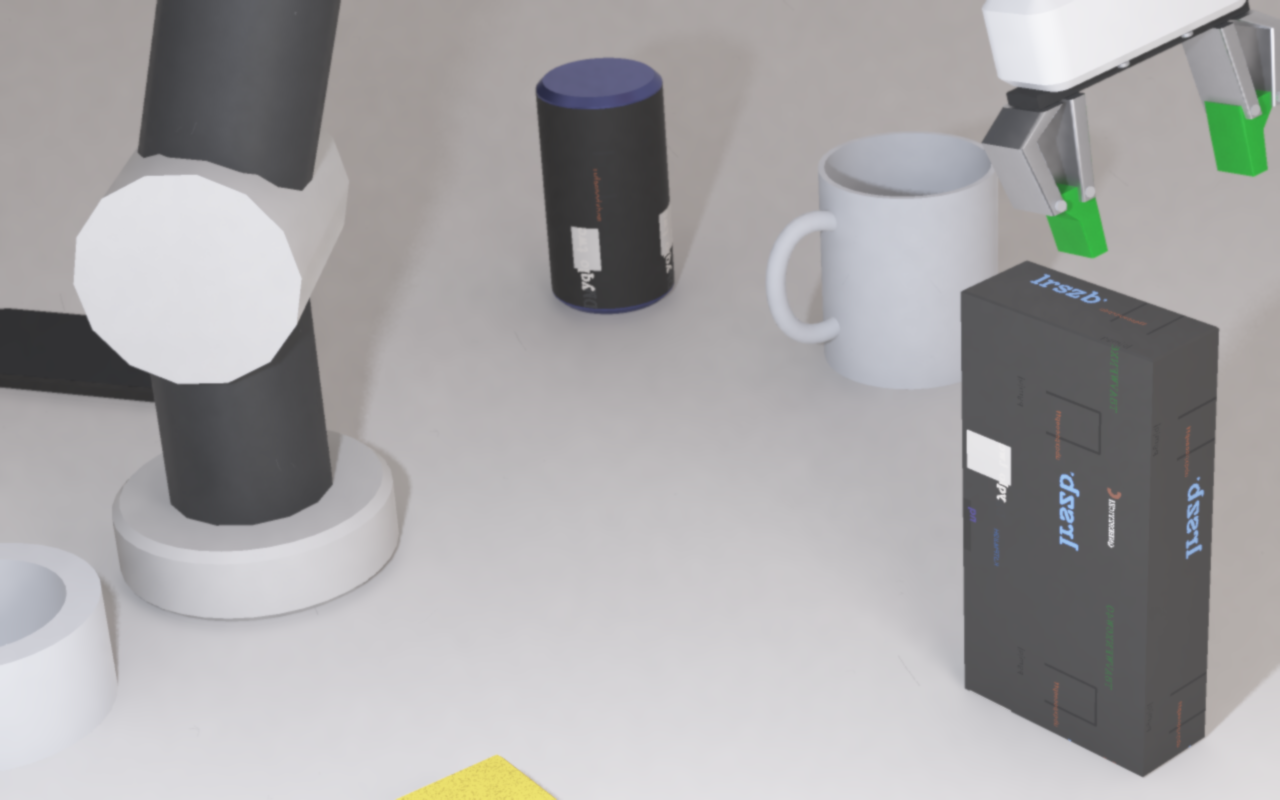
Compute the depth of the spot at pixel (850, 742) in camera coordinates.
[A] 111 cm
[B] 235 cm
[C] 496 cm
A
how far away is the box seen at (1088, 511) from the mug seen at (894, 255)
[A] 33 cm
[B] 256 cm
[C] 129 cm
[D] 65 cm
A
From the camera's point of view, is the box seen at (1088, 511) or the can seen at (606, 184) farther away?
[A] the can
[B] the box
A
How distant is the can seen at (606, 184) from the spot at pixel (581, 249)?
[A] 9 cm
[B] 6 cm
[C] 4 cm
C
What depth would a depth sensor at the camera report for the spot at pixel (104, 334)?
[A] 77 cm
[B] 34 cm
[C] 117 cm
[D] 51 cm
C
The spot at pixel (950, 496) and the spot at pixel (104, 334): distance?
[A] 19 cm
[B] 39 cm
B
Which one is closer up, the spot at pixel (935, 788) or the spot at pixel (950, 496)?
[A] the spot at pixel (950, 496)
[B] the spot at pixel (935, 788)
B
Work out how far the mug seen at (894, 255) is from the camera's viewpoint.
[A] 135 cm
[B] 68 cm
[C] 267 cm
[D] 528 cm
A
